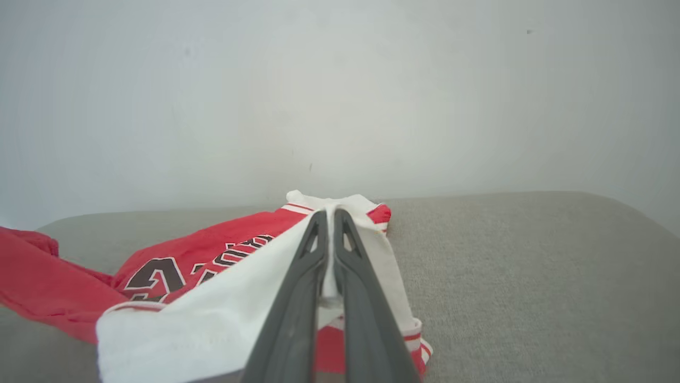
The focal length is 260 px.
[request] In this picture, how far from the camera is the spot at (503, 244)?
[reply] 28.0 centimeters
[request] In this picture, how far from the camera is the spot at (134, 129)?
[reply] 55.5 centimeters
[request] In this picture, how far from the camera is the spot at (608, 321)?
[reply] 19.5 centimeters
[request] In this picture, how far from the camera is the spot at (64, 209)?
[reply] 72.0 centimeters
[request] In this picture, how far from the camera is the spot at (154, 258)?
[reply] 28.5 centimeters
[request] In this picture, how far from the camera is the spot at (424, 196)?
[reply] 54.0 centimeters
